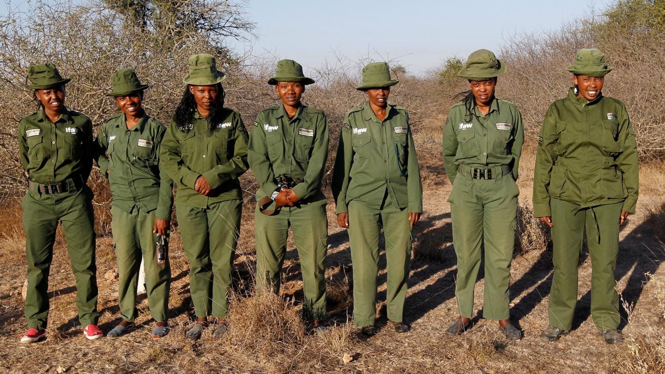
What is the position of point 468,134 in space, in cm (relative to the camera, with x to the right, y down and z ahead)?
(101, -39, 418)

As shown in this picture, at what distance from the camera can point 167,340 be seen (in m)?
4.21

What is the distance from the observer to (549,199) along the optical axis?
4.23 metres

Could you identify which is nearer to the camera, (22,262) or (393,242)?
(393,242)

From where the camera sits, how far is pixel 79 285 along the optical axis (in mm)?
4414

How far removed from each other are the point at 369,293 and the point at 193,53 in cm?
500

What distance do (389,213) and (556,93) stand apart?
8.79m

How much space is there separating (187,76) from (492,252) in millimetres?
2646

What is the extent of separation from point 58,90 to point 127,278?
158 centimetres

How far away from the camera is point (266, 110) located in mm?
4246

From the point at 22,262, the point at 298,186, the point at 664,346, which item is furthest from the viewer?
the point at 22,262

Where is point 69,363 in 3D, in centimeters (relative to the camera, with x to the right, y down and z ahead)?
(-183, 123, 391)

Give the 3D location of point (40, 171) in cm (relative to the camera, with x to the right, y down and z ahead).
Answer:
(-224, -12, 430)

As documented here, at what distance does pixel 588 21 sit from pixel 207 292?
533 inches

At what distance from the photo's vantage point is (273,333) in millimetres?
4020

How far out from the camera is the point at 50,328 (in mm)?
4387

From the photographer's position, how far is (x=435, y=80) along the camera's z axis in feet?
73.0

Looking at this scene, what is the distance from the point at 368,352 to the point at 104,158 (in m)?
2.61

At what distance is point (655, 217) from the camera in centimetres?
748

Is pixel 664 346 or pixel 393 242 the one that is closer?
pixel 664 346

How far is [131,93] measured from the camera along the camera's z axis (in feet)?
14.2

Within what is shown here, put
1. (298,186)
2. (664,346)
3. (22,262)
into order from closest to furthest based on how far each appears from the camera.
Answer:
(664,346), (298,186), (22,262)

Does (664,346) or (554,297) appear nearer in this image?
(664,346)
